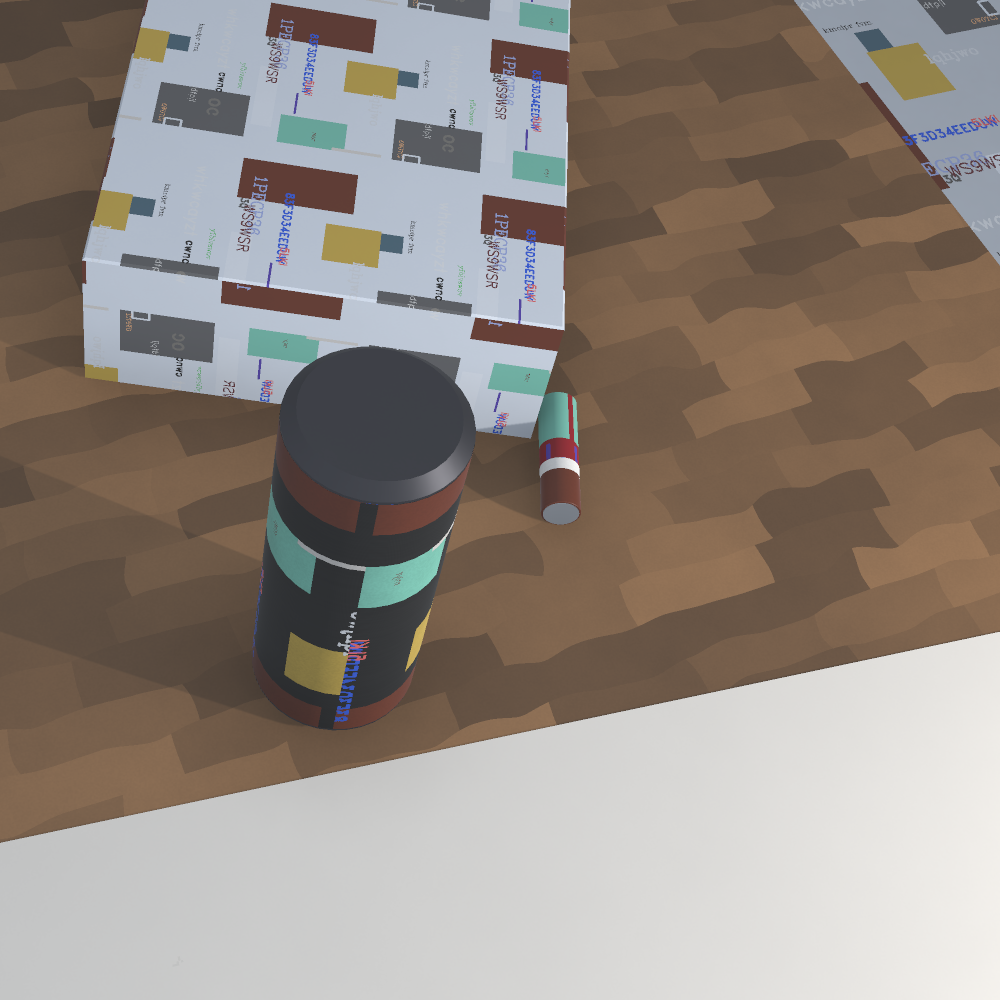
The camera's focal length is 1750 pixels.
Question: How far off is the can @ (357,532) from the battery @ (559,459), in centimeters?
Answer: 16.8cm

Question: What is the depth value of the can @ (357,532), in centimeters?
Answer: 46.5cm

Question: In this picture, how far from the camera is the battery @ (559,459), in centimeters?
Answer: 62.1cm

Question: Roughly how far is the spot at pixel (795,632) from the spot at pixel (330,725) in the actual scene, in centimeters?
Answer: 17.1cm

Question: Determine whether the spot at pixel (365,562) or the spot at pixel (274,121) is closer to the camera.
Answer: the spot at pixel (365,562)

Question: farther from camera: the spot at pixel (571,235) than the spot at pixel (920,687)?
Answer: yes

